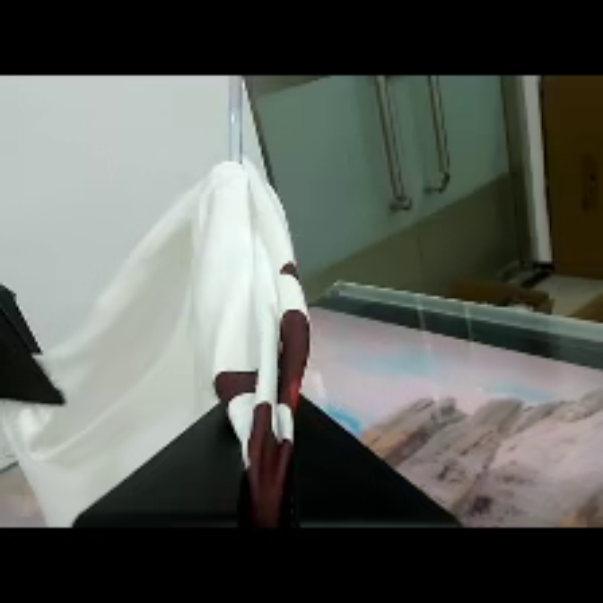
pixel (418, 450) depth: 842 millimetres.
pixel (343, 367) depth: 1139 millimetres.
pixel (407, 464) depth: 819 millimetres.
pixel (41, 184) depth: 987 millimetres.
